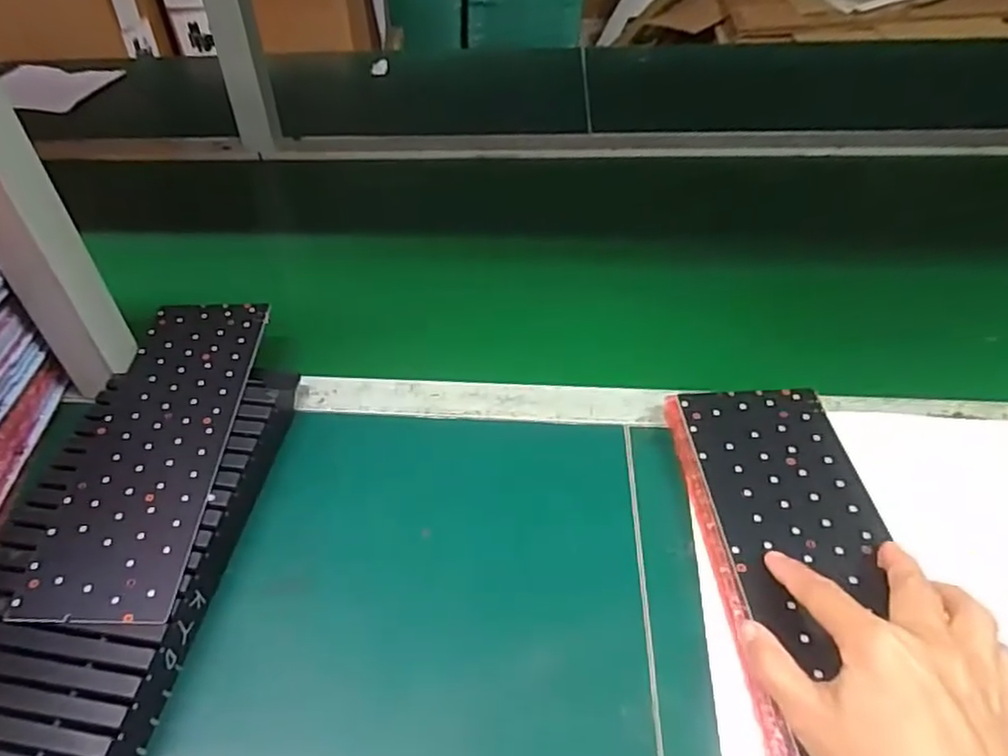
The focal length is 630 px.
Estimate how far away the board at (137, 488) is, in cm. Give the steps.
Endpoints: (224, 304), (82, 629)
True size ≈ 24.0 cm
Apparent size = sqrt((224 - 82)^2 + (629 - 304)^2) = 355 px
Distance = focal length * true size / apparent size = 630 * 24.0 / 355 = 42.6 cm
